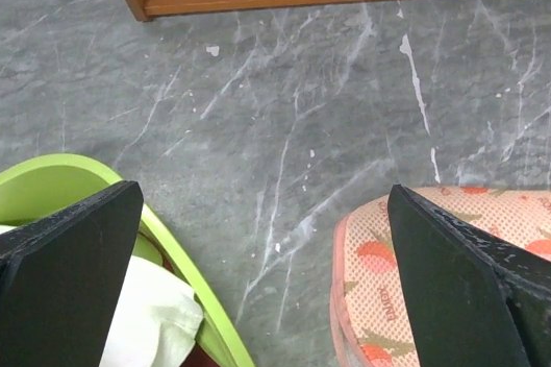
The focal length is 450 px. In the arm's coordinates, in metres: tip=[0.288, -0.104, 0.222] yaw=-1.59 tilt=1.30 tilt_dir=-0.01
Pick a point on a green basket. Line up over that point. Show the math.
Green basket: pixel (51, 181)
Where the gripper would land: (278, 274)
Offset right in the picture ≈ -0.157 m
Offset up in the picture ≈ 0.053 m
Picture right, in the arm's axes = (cos(yaw), sin(yaw)) = (cos(-1.59), sin(-1.59)) = (-0.019, -1.000)
Picture up, in the arm's axes = (-sin(yaw), cos(yaw)) = (1.000, -0.019)
Move = offset right × picture right + offset up × picture up = -0.157 × (-0.019, -1.000) + 0.053 × (1.000, -0.019) = (0.056, 0.156) m
New position = tip + move = (0.288, -0.104) + (0.056, 0.156) = (0.344, 0.052) m
Distance to move = √(0.056² + 0.156²) = 0.166 m
Lined up before the move (within 0.02 m)? 0.166 ≥ 0.02, so no
